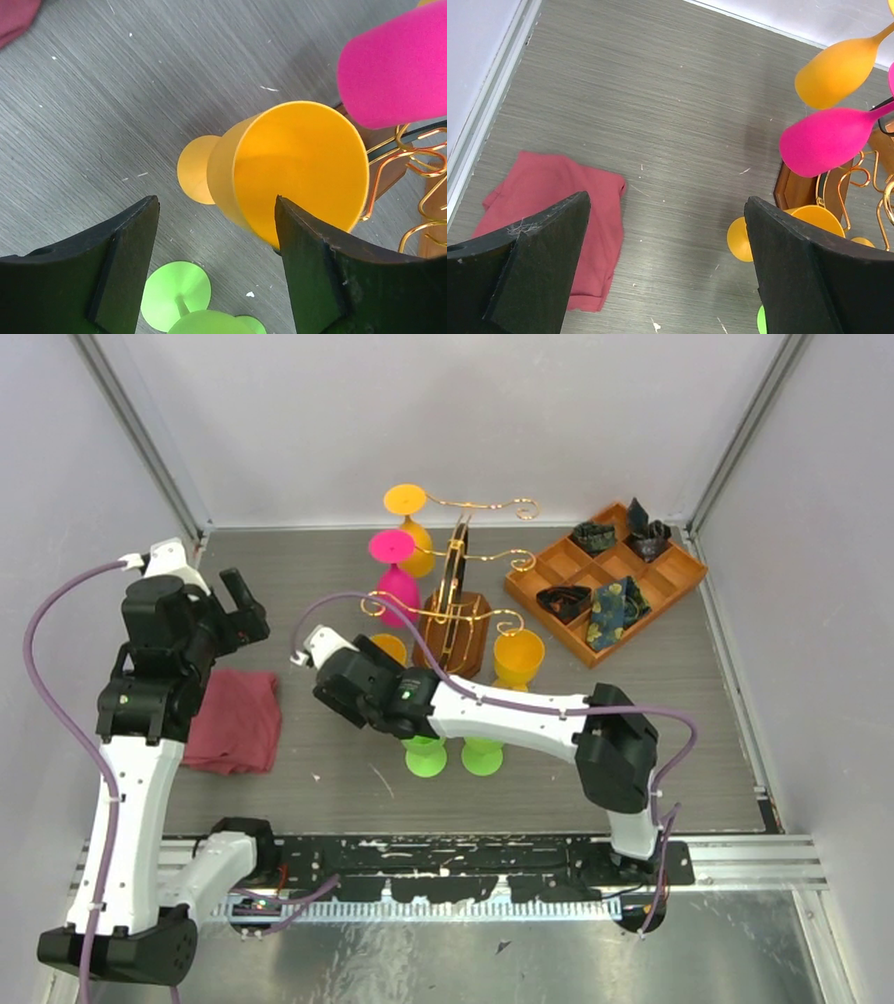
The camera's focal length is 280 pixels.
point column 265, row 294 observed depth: 323 mm
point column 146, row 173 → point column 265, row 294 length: 199 mm
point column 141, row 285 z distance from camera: 118 mm
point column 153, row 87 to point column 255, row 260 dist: 221 mm
